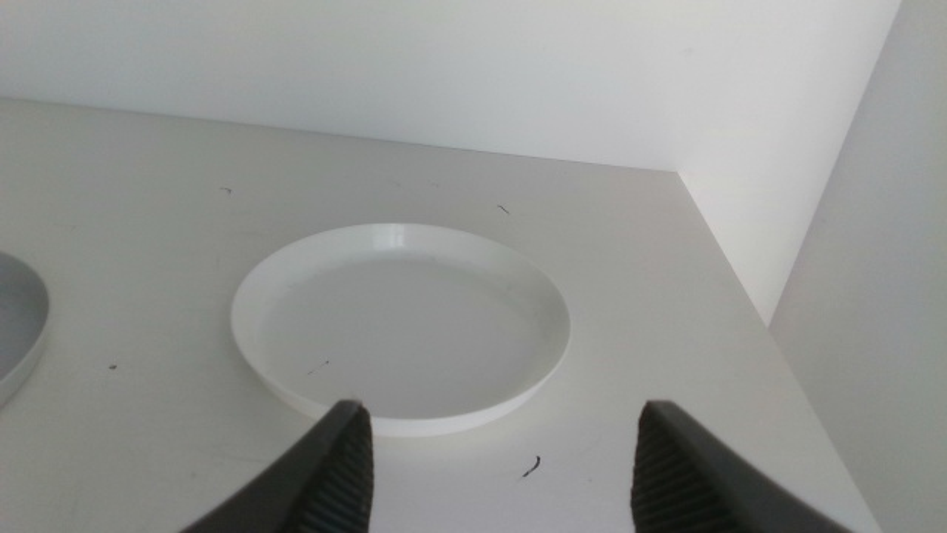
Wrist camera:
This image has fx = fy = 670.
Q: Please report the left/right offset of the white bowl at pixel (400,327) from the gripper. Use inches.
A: 2.0 left
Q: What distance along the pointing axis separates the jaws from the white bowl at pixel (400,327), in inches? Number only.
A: 9.8
